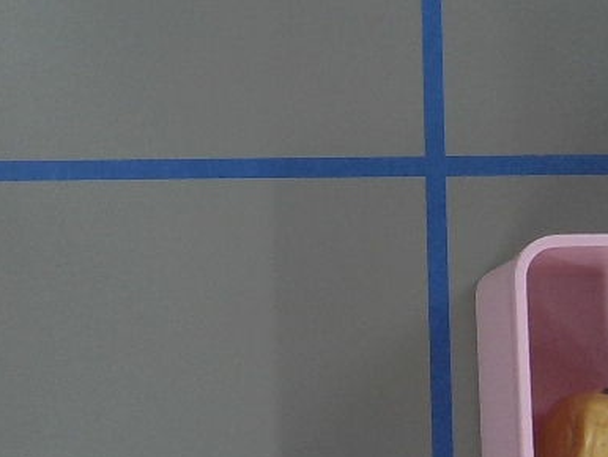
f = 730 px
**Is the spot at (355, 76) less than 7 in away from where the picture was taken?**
No.

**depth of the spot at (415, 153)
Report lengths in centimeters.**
36.6

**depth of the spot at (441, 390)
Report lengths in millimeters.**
356

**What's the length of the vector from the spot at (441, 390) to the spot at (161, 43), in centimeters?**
22.2

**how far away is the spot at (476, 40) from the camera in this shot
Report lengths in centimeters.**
37.1

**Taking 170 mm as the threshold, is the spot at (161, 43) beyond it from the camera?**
Yes.

